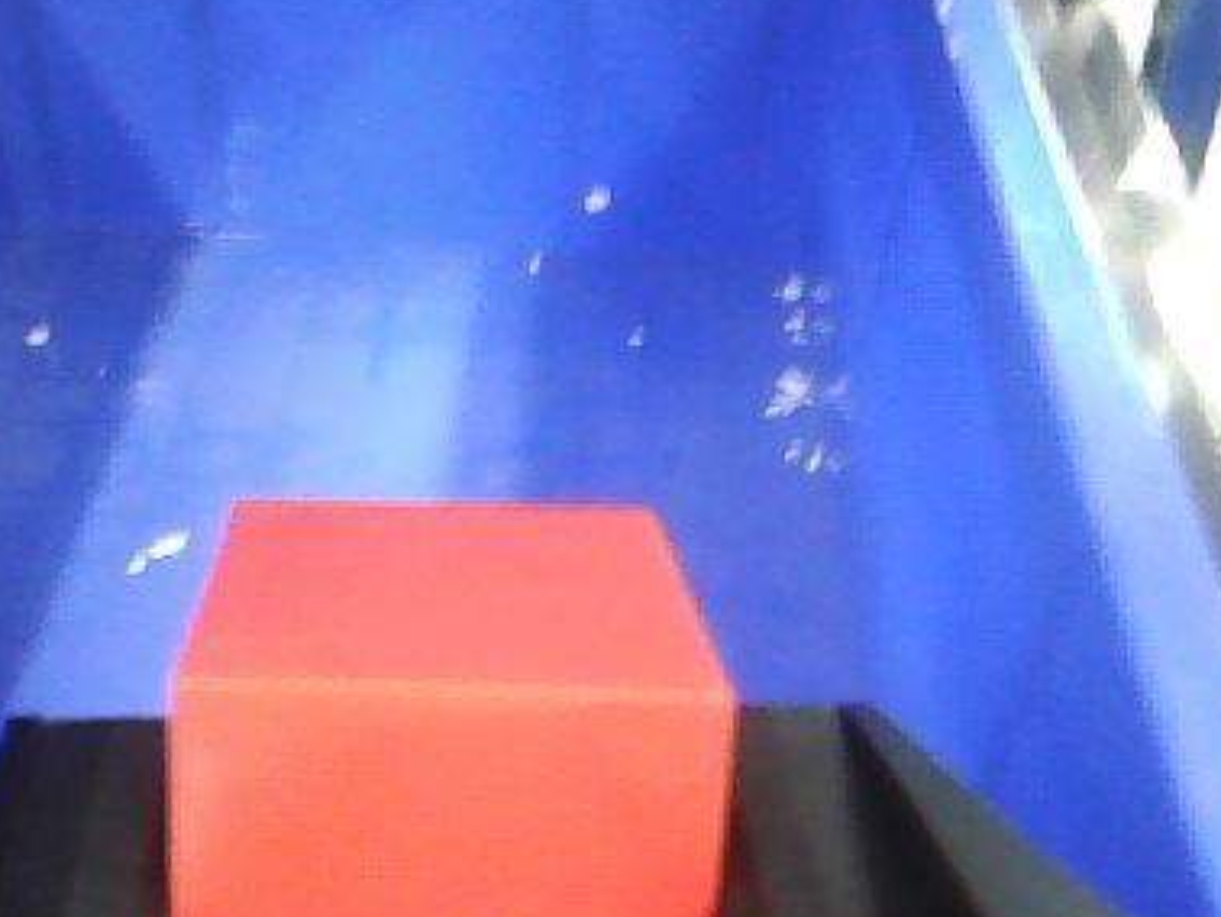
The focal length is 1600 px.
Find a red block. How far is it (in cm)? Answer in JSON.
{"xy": [450, 818], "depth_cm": 10.2}
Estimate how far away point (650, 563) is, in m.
0.121
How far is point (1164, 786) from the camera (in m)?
0.233
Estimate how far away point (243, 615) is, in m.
0.110
